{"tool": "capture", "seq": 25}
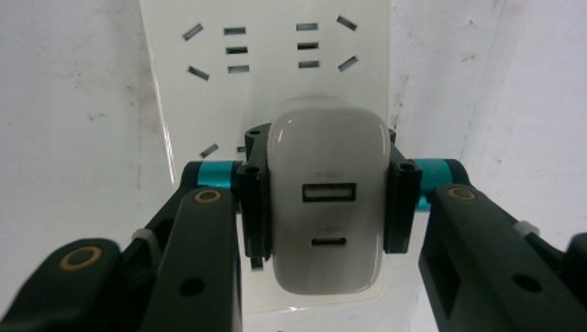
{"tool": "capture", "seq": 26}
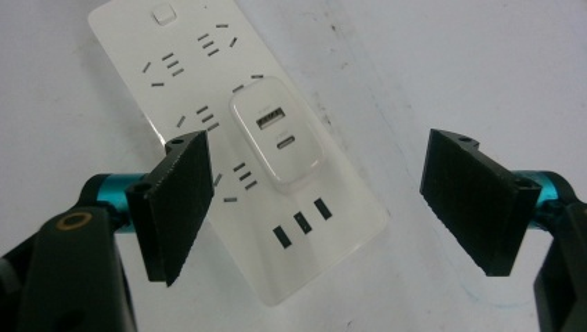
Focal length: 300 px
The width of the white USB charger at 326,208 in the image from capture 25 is 3.1 centimetres.
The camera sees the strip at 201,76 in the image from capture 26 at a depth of 18.5 centimetres.
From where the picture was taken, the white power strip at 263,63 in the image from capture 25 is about 10.7 centimetres away.
